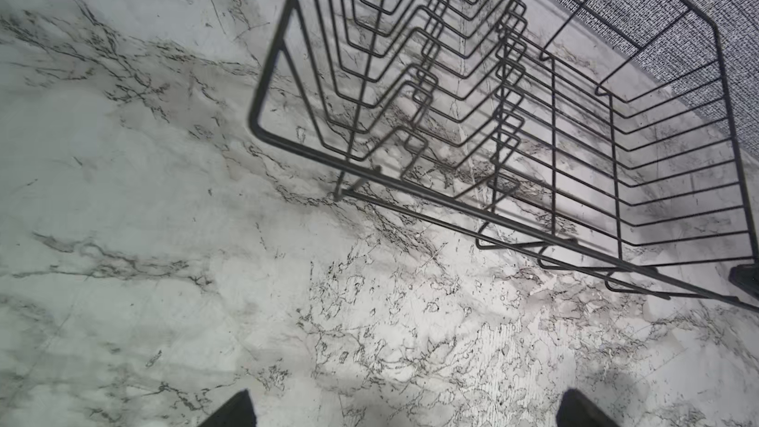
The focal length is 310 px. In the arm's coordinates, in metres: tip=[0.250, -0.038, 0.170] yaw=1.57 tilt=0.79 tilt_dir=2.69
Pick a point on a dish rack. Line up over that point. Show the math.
Dish rack: pixel (570, 156)
Going straight down, the gripper lands at: (315, 351)
Error right in the picture ≈ 0.314 m
Error up in the picture ≈ 0.213 m
Picture right, in the arm's axes = (cos(yaw), sin(yaw)) = (cos(1.57), sin(1.57)) = (0.001, 1.000)
Picture up, in the arm's axes = (-sin(yaw), cos(yaw)) = (-1.000, 0.001)
Move = error right × picture right + error up × picture up = 0.314 × (0.001, 1.000) + 0.213 × (-1.000, 0.001) = (-0.213, 0.314) m
New position = tip + move = (0.250, -0.038) + (-0.213, 0.314) = (0.037, 0.276) m
Distance to move = √((-0.213)² + 0.314²) = 0.379 m
Lined up before the move (within 0.02 m)? 0.379 ≥ 0.02, so no
